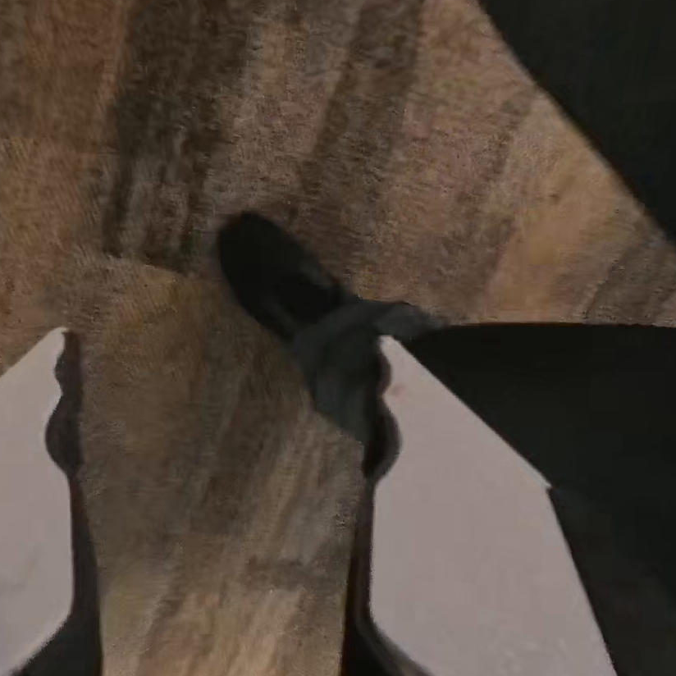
The distance between the lens and the point at (306, 599) is forty-four inches.
The Euclidean distance from the point at (57, 403) to the point at (272, 399) measures thirty-three inches.
Between the point at (595, 347) and the point at (465, 154), the one more in the foreground is the point at (595, 347).
The range offset of the point at (5, 234) beyond the point at (57, 403) is twenty-four inches.
Between the point at (140, 317) and the point at (272, 399), the more distant from the lens is the point at (272, 399).
